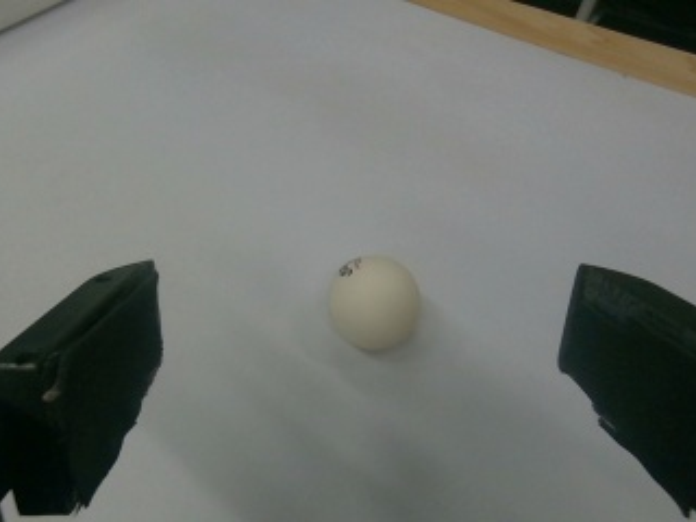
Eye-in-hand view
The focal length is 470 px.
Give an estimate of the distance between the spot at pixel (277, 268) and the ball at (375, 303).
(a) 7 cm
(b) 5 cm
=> (a) 7 cm
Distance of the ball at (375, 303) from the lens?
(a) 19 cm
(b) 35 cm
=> (a) 19 cm
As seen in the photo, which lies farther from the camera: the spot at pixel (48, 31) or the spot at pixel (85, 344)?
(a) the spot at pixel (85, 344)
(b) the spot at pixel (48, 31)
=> (b) the spot at pixel (48, 31)
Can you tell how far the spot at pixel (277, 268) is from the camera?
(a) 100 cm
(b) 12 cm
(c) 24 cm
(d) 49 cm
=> (c) 24 cm
